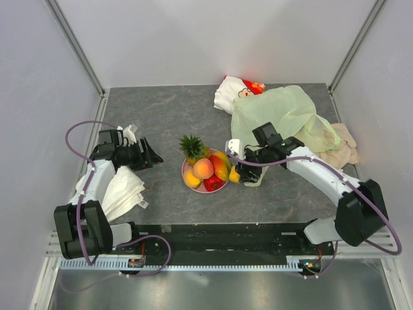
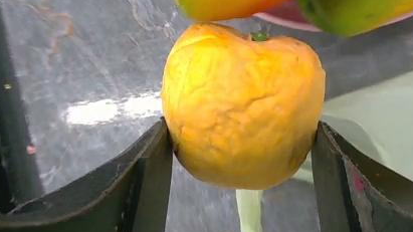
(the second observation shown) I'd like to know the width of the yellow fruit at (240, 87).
54 mm
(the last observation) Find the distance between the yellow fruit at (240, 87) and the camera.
122 mm
